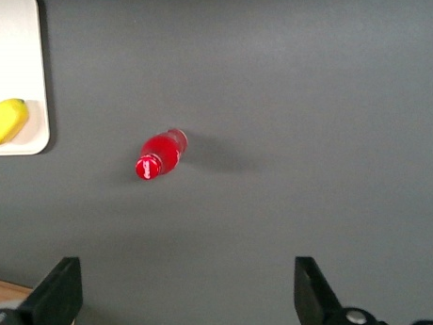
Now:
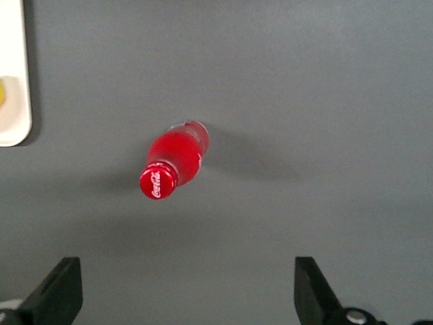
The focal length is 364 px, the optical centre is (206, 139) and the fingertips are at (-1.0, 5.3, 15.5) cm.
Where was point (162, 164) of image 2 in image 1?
[150, 156]
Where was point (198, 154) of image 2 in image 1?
[176, 150]
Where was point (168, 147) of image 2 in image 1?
[155, 145]
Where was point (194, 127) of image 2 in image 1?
[174, 133]
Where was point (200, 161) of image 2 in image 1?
[178, 155]
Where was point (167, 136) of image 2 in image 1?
[153, 138]
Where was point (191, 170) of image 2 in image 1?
[172, 161]
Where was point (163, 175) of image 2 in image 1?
[151, 163]
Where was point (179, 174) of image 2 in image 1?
[162, 163]
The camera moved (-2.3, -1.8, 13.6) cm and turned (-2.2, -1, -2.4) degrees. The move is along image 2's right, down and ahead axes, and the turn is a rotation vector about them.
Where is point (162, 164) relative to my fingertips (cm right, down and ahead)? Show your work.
Match in image 1: (150, 156)
Lens distortion: small
Without the rotation = (150, 156) rotated by (2.2, 1, 2.4) degrees = (156, 140)
Parallax in y = 140 - 164 = -24 px
Pixels from centre = 140 - 139 = 1 px
Depth = (focal length * move down - pixels from centre * move ahead) / parallax = (364 * (-1.8) - 1 * 13.6) / (-24) = (-655.2 - 13.6) / (-24) = -668.8 / (-24) = 27.9 cm
Right of the camera = (x - centre x) * depth / focal length = (162 - 206) * 27.9 / 364 = -3.4 cm
Down from the camera = (y - centre y) * depth / focal length = (164 - 139) * 27.9 / 364 = 1.9 cm
From the fingertips = (right, down, depth) - fingertips = (-3.4, 1.9, 27.9) - (-1.0, 5.3, 15.5) = (-2.4, -3.4, 12.4) cm
Would closing now pinch that exact spot? no
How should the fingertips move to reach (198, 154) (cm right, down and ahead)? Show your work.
Match in image 1: (176, 150)
Lens distortion: small, but the shift is too small to rely on once the turn is undone
Depth: about 34.8 cm
Right of the camera = (x - centre x) * depth / focal length = (198 - 206) * 34.8 / 364 = -0.8 cm
Down from the camera = (y - centre y) * depth / focal length = (154 - 139) * 34.8 / 364 = 1.4 cm
From the fingertips = (right, down, depth) - fingertips = (-0.8, 1.4, 34.8) - (-1.0, 5.3, 15.5) = (0.2, -3.9, 19.3) cm
Would closing now pinch that exact spot? no
